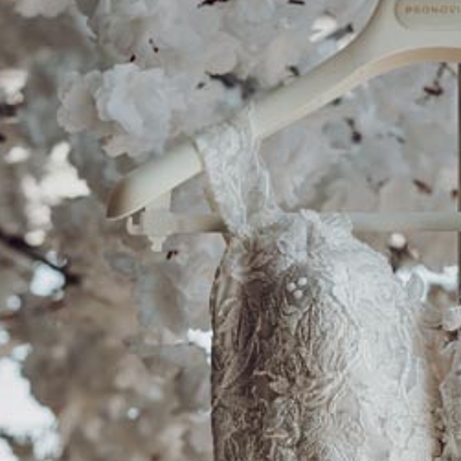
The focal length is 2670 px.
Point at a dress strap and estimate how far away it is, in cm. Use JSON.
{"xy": [236, 173], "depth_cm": 186.8}
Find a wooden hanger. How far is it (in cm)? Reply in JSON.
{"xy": [404, 44], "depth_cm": 184.4}
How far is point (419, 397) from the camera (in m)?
1.860
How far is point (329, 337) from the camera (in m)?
1.825
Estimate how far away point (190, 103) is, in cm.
211.4
